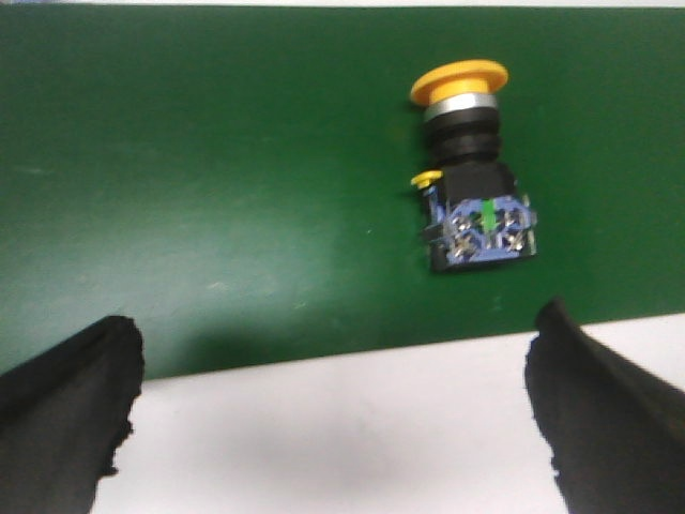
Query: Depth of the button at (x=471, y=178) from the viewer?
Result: The button at (x=471, y=178) is at a depth of 8.3 in.
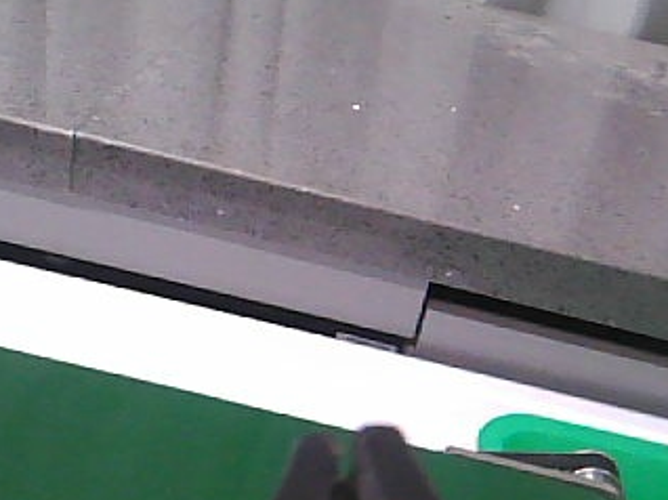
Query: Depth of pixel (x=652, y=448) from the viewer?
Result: Pixel (x=652, y=448) is at a depth of 21.6 in.
